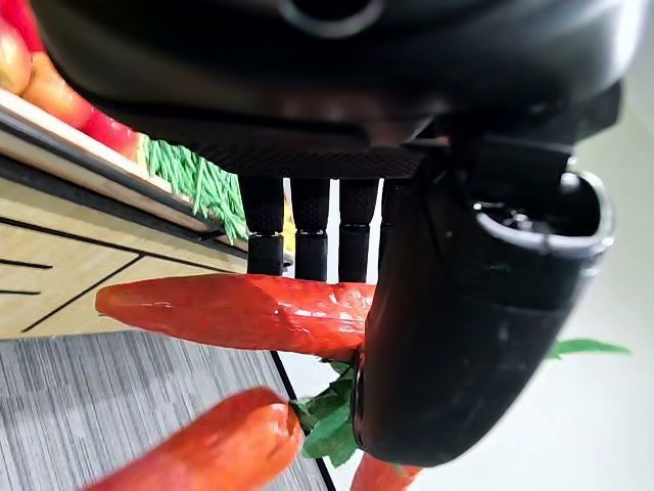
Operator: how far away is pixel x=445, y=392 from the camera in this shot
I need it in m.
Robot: 0.067 m.
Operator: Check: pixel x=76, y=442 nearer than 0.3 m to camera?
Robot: No.
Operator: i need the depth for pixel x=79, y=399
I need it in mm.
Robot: 814 mm.
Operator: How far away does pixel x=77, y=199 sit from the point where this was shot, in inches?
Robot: 14.8 in.
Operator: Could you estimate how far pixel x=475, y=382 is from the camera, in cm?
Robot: 6.3 cm.
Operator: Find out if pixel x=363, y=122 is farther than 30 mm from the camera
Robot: Yes.
